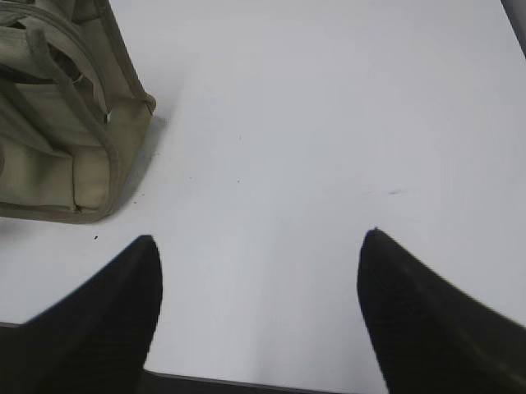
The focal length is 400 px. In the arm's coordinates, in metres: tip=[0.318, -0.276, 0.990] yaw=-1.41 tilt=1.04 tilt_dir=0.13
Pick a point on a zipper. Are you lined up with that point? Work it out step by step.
Zipper: at (61, 25)
Going straight down, the gripper lands at: (243, 385)
Offset right in the picture ≈ -0.132 m
Offset up in the picture ≈ 0.205 m
Picture right, in the arm's axes = (cos(yaw), sin(yaw)) = (cos(-1.41), sin(-1.41)) = (0.160, -0.987)
Picture up, in the arm's axes = (-sin(yaw), cos(yaw)) = (0.987, 0.160)
Move = offset right * picture right + offset up * picture up = -0.132 * (0.160, -0.987) + 0.205 * (0.987, 0.160) = (0.181, 0.163) m
Goal = tip + move = (0.318, -0.276) + (0.181, 0.163) = (0.499, -0.113) m
Distance to move = sqrt(0.181^2 + 0.163^2) = 0.244 m
Lined up (within 0.02 m)? 0.244 >= 0.02, so no
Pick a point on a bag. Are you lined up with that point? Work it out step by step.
Bag: at (77, 108)
Going straight down, the gripper lands at: (243, 385)
Offset right in the picture ≈ -0.126 m
Offset up in the picture ≈ 0.170 m
Picture right, in the arm's axes = (cos(yaw), sin(yaw)) = (cos(-1.41), sin(-1.41)) = (0.160, -0.987)
Picture up, in the arm's axes = (-sin(yaw), cos(yaw)) = (0.987, 0.160)
Move = offset right * picture right + offset up * picture up = -0.126 * (0.160, -0.987) + 0.170 * (0.987, 0.160) = (0.148, 0.152) m
Goal = tip + move = (0.318, -0.276) + (0.148, 0.152) = (0.466, -0.124) m
Distance to move = sqrt(0.148^2 + 0.152^2) = 0.212 m
Lined up (within 0.02 m)? 0.212 >= 0.02, so no
